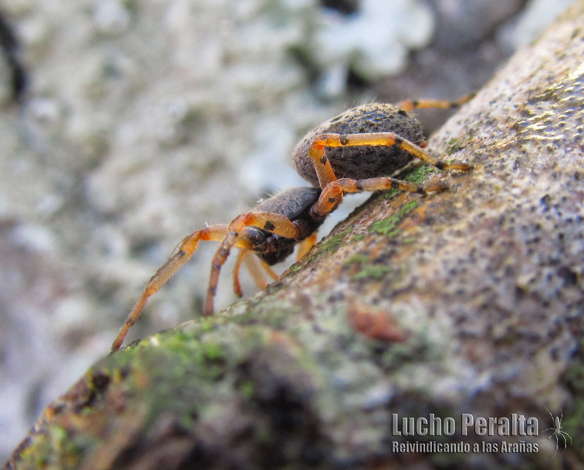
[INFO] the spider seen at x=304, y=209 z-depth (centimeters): 2
